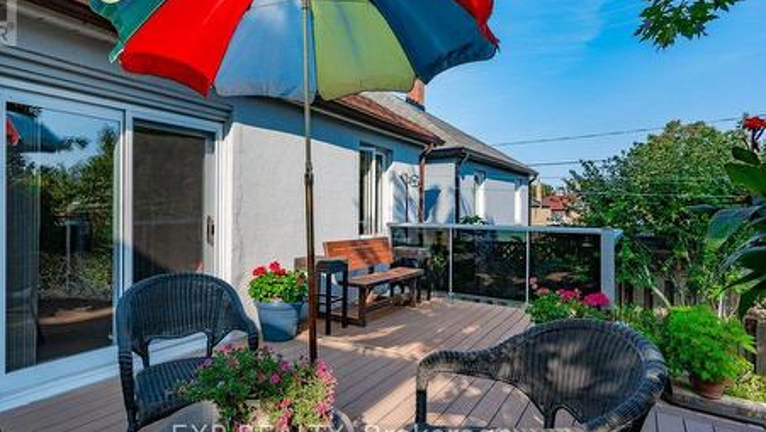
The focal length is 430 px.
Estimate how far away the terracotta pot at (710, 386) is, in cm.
319.8
